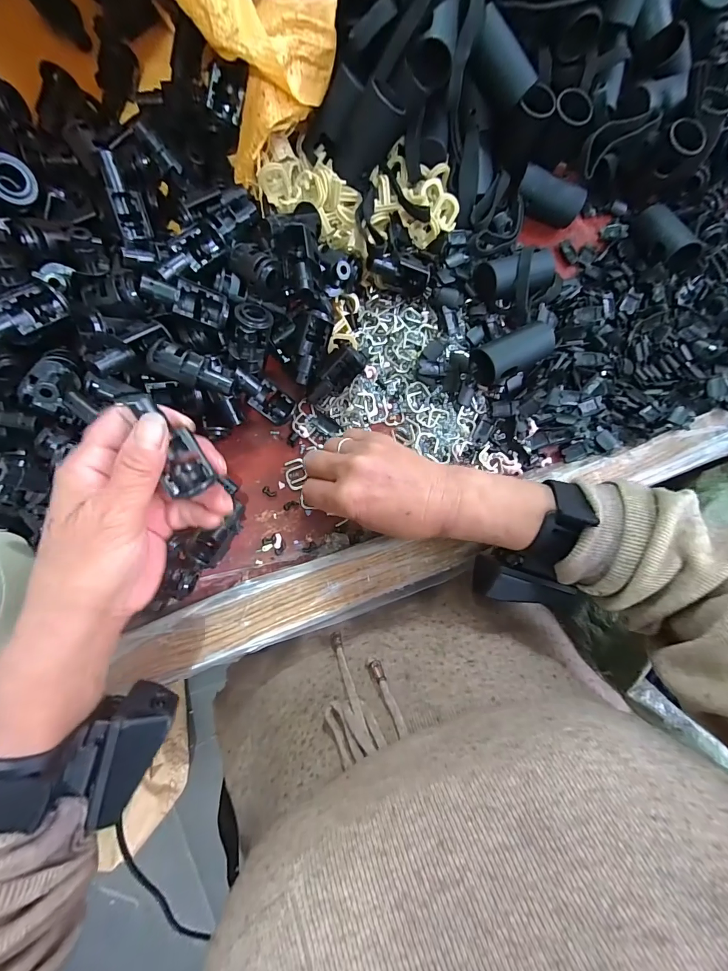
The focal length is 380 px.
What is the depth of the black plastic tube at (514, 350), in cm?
30.7
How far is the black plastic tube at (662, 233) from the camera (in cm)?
33.1
